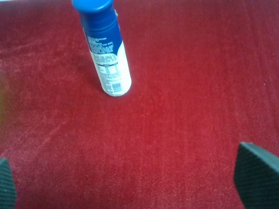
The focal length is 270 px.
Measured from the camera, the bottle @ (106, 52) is 0.372 m away.
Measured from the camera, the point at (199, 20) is 0.544 m away.
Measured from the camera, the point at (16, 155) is 0.416 m away.
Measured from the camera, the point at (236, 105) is 0.429 m away.
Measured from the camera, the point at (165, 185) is 0.370 m away.
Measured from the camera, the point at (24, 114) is 0.457 m away.
